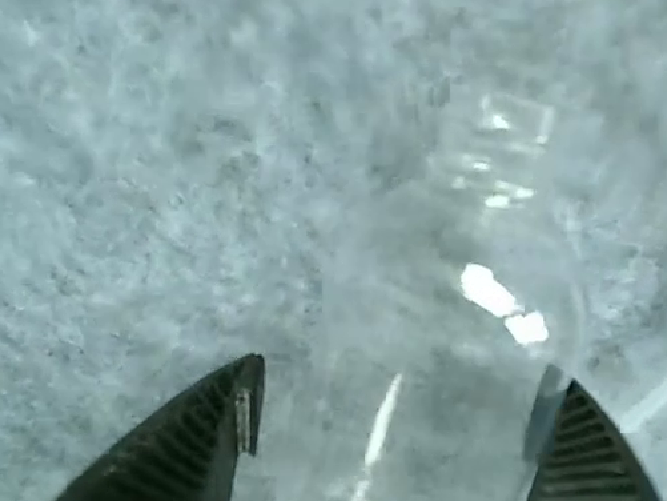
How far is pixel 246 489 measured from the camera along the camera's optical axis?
13.3 cm

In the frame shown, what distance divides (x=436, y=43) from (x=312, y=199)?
3.4 centimetres

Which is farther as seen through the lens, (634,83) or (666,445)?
(666,445)

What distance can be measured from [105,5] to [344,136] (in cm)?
4.5

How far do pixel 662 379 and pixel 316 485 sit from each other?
76mm

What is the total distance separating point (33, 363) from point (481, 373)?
92mm

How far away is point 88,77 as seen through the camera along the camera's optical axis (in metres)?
0.102

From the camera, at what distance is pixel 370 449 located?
0.426ft

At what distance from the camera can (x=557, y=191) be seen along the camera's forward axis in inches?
4.35

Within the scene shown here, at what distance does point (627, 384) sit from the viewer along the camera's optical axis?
0.124 meters

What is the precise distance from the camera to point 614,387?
0.409ft

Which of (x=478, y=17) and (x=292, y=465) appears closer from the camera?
(x=478, y=17)

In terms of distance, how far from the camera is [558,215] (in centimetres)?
11.2

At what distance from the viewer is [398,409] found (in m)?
0.126

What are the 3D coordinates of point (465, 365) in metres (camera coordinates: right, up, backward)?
(0.027, -0.024, -0.123)

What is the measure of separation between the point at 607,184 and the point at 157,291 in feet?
0.282

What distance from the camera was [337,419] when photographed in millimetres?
127

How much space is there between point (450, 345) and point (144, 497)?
2.53 inches

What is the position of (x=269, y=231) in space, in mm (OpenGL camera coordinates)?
(-12, 4, -112)

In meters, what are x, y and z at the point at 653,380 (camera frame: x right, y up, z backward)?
(0.065, -0.026, -0.124)

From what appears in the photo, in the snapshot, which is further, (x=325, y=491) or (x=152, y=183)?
(x=325, y=491)
